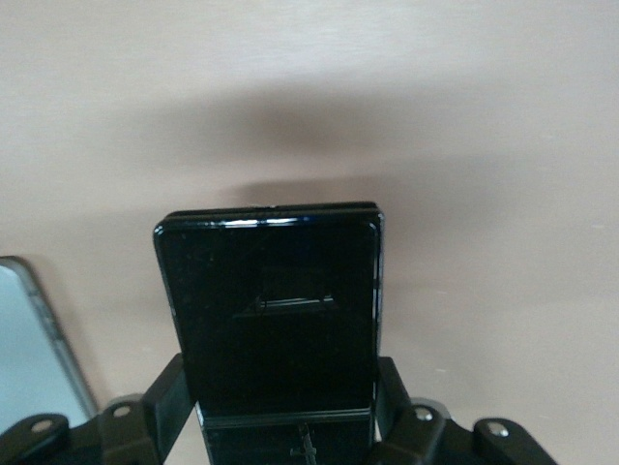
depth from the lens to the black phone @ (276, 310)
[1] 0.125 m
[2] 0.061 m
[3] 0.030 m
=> [1] 0.125 m
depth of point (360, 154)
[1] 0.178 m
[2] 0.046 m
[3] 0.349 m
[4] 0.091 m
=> [1] 0.178 m
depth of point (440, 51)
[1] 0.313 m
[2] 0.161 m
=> [2] 0.161 m
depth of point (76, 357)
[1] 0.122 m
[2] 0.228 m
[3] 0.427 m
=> [2] 0.228 m
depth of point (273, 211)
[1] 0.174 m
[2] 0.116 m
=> [2] 0.116 m
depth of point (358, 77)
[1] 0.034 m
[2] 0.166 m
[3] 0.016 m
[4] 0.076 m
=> [2] 0.166 m
